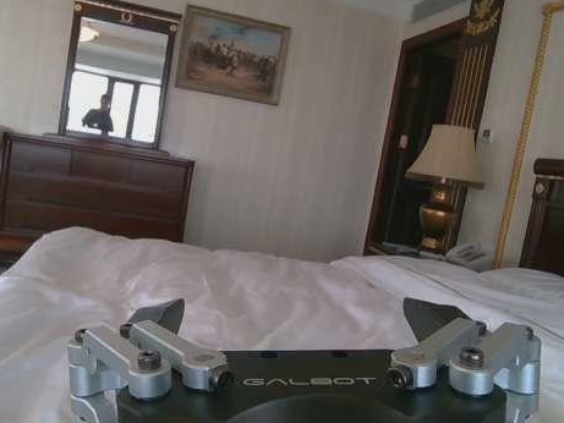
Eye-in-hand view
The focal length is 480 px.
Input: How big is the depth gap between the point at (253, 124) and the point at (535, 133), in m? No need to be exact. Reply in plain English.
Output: Roughly 1.2 meters farther from the camera.
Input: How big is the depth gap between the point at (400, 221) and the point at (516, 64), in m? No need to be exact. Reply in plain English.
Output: Roughly 1.3 meters farther from the camera.
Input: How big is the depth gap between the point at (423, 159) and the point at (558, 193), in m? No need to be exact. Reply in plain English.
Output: Roughly 0.5 meters farther from the camera.
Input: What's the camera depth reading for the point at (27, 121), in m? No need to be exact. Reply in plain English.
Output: It's 3.3 meters away.
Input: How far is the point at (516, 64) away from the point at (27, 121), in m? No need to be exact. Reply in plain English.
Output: It comes to 3.1 meters.
